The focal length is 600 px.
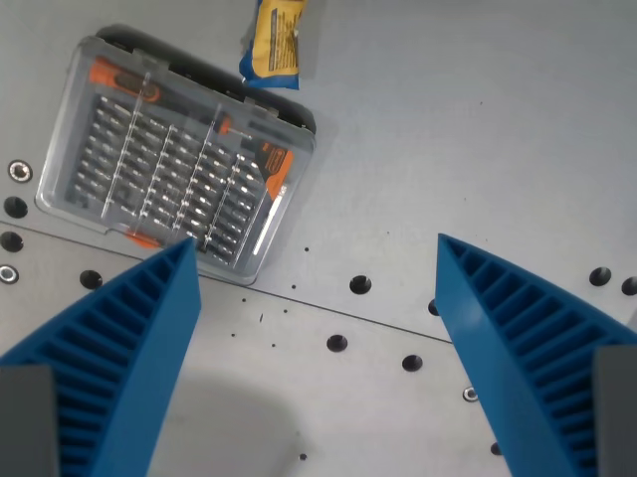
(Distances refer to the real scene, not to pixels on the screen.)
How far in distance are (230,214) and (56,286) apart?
16.5 centimetres

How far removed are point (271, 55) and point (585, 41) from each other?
0.711 feet

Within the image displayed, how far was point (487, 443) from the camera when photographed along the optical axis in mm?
569

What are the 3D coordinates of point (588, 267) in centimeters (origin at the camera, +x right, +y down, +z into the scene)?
(21.8, 1.9, 49.5)

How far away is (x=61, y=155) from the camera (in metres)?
0.432

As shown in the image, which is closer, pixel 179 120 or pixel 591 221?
pixel 179 120

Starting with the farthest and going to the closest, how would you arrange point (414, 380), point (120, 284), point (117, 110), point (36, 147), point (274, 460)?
point (274, 460)
point (414, 380)
point (36, 147)
point (117, 110)
point (120, 284)

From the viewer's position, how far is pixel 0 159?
0.449 m

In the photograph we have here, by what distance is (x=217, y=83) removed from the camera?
429 mm

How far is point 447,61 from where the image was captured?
1.390ft

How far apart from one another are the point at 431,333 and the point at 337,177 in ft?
0.539

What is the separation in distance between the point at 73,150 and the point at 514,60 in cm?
31.6

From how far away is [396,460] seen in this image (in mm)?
576

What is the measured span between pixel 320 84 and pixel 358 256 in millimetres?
141

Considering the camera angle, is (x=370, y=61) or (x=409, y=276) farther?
(x=409, y=276)

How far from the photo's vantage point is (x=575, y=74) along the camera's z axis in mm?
428

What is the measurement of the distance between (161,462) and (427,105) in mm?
408

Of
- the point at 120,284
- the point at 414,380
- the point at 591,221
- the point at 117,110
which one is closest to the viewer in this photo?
the point at 120,284

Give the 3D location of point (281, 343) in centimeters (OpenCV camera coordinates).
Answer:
(-3.5, 8.6, 52.0)

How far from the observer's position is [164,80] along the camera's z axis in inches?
16.19

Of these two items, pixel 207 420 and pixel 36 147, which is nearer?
pixel 36 147

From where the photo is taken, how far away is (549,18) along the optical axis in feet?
1.351

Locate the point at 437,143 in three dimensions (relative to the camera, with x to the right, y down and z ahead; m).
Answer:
(0.086, -0.075, 0.449)
